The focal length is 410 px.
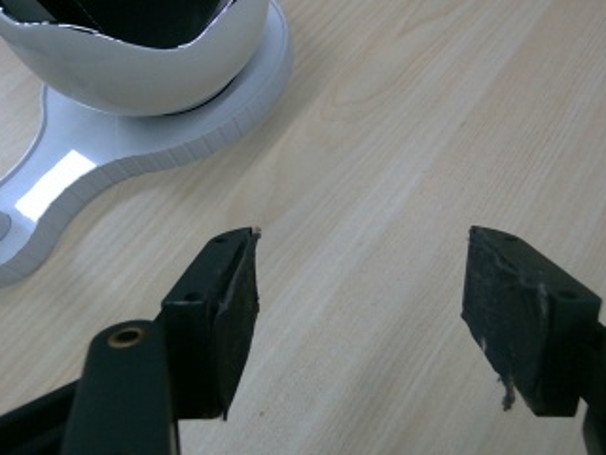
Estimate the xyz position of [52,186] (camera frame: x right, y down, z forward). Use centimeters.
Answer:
(-13.8, -2.2, 23.5)

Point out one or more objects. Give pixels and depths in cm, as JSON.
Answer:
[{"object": "white holder", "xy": [106, 154], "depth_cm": 23.8}, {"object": "bowl", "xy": [137, 57], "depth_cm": 17.9}]

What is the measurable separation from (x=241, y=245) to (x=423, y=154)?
148mm

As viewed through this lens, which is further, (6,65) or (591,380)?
(6,65)

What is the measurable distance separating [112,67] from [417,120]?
5.99 inches

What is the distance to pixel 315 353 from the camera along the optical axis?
17.5 cm

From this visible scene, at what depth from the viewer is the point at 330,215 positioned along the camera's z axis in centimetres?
20.6

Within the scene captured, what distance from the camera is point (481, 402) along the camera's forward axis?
15.2cm

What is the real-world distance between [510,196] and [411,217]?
48 millimetres

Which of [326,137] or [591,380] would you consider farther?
[326,137]

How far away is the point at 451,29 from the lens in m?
0.256

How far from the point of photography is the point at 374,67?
25.2 centimetres

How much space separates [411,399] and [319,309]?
0.053 m

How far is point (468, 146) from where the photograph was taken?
210mm

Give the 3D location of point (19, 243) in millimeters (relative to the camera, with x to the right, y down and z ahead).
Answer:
(-146, 8, 221)

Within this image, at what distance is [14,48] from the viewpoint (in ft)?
0.630

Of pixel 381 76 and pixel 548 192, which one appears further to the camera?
pixel 381 76

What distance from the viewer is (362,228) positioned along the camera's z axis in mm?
199
